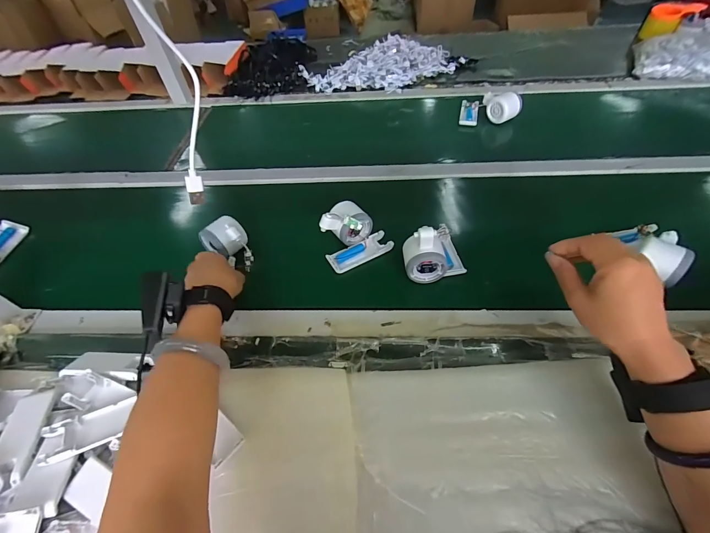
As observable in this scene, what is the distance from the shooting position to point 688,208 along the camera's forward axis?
1.049 meters

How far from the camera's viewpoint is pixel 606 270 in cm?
29.6

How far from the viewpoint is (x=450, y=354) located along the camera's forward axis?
0.418 m

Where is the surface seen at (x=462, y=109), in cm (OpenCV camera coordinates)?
(25.7, -37.8, 79.9)

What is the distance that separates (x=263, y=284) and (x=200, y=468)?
0.392 m

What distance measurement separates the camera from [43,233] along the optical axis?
24.79 inches

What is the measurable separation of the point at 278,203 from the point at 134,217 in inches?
12.71

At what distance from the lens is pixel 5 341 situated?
1.491 feet

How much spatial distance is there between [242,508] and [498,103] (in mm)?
837

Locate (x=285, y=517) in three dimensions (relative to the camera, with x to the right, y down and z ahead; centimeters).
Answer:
(-6.7, 24.3, 32.1)

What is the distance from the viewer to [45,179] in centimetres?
68.1

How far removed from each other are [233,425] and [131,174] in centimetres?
62.5

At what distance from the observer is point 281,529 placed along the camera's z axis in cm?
31.5

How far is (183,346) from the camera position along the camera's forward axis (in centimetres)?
32.4

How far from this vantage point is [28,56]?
3.512 feet

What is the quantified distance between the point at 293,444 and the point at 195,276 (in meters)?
0.236

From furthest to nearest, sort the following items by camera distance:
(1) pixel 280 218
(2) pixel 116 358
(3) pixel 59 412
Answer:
(1) pixel 280 218, (2) pixel 116 358, (3) pixel 59 412

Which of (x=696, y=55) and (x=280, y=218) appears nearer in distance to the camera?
(x=280, y=218)

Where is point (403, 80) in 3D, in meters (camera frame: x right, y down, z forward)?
(0.131, -0.501, 0.894)

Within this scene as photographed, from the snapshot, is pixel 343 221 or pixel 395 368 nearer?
pixel 395 368

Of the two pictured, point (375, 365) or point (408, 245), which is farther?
point (408, 245)

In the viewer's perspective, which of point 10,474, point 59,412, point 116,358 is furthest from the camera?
point 116,358

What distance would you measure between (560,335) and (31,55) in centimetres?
164.5
